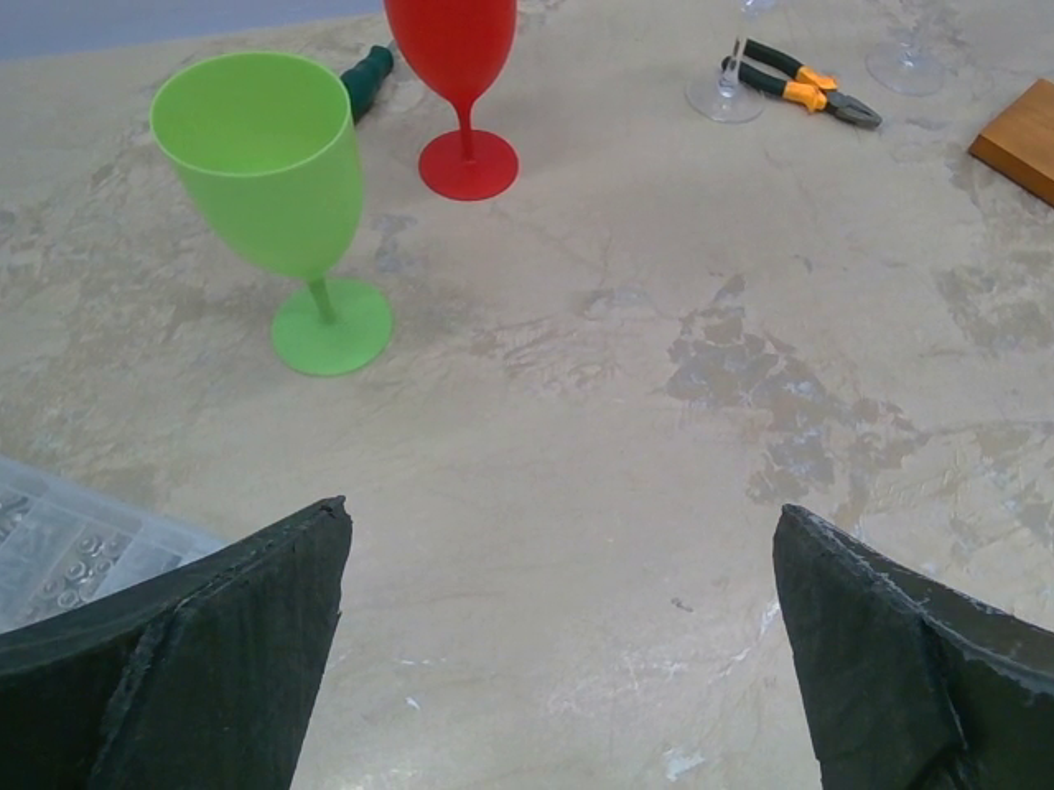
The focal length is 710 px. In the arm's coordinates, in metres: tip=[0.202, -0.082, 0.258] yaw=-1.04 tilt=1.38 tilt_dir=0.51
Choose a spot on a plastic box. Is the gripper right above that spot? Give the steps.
Plastic box: at (15, 543)
Going straight down, the gripper lands at: (541, 693)
Gap right in the picture ≈ -0.250 m
Gap up in the picture ≈ 0.055 m
Picture right, in the arm's axes = (cos(yaw), sin(yaw)) = (cos(-1.04), sin(-1.04)) = (0.506, -0.862)
Picture up, in the arm's axes = (-sin(yaw), cos(yaw)) = (0.862, 0.506)
Move = gap right × picture right + gap up × picture up = -0.250 × (0.506, -0.862) + 0.055 × (0.862, 0.506) = (-0.079, 0.243) m
New position = tip + move = (0.202, -0.082) + (-0.079, 0.243) = (0.123, 0.161) m
Distance to move = √((-0.079)² + 0.243²) = 0.256 m
Lined up (within 0.02 m)? 0.256 ≥ 0.02, so no
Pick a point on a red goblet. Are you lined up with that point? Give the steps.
Red goblet: at (452, 33)
Going straight down, the gripper lands at: (541, 693)
Gap right in the picture ≈ -0.067 m
Gap up in the picture ≈ 0.332 m
Picture right, in the arm's axes = (cos(yaw), sin(yaw)) = (cos(-1.04), sin(-1.04)) = (0.506, -0.862)
Picture up, in the arm's axes = (-sin(yaw), cos(yaw)) = (0.862, 0.506)
Move = gap right × picture right + gap up × picture up = -0.067 × (0.506, -0.862) + 0.332 × (0.862, 0.506) = (0.252, 0.226) m
New position = tip + move = (0.202, -0.082) + (0.252, 0.226) = (0.454, 0.144) m
Distance to move = √(0.252² + 0.226²) = 0.338 m
Lined up (within 0.02 m)? 0.338 ≥ 0.02, so no
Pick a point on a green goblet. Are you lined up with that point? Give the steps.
Green goblet: at (252, 107)
Going straight down, the gripper lands at: (541, 693)
Gap right in the picture ≈ -0.154 m
Gap up in the picture ≈ 0.245 m
Picture right, in the arm's axes = (cos(yaw), sin(yaw)) = (cos(-1.04), sin(-1.04)) = (0.506, -0.862)
Picture up, in the arm's axes = (-sin(yaw), cos(yaw)) = (0.862, 0.506)
Move = gap right × picture right + gap up × picture up = -0.154 × (0.506, -0.862) + 0.245 × (0.862, 0.506) = (0.133, 0.257) m
New position = tip + move = (0.202, -0.082) + (0.133, 0.257) = (0.335, 0.175) m
Distance to move = √(0.133² + 0.257²) = 0.289 m
Lined up (within 0.02 m)? 0.289 ≥ 0.02, so no
